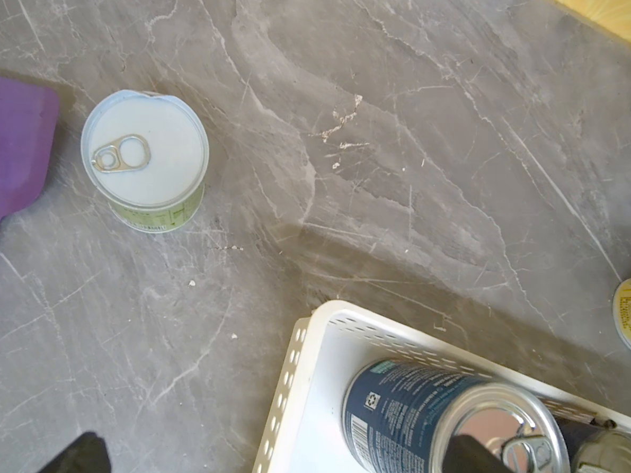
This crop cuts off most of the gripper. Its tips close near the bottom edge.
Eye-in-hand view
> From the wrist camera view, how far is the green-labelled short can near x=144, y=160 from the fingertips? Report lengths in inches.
I'd put it at 7.2 inches.
